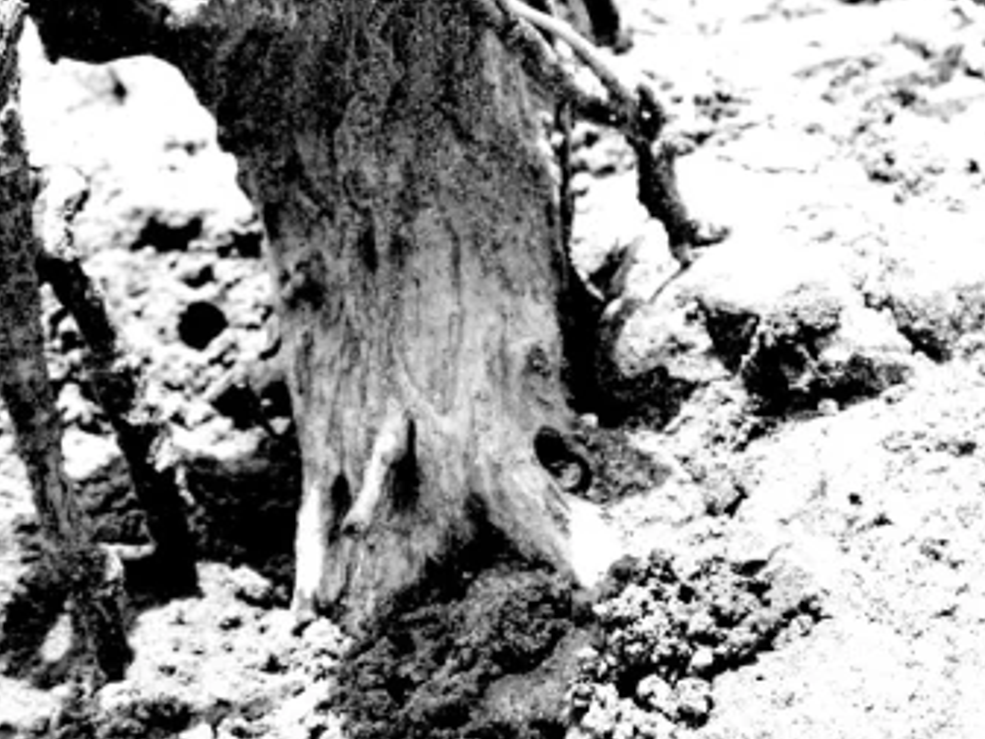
Query: what is distance of point x=197, y=285 to the camera
(in cm)
Result: 125.9 centimetres.
Query: what is distance of the tree root at x=39, y=397 to the camera
(in cm)
Result: 108.1 centimetres.
Query: what is distance of point x=734, y=86 to the camera
(in cm)
Result: 127.1 centimetres.
Query: what is distance of point x=259, y=488 to the camera
(in cm)
Result: 116.8 centimetres.
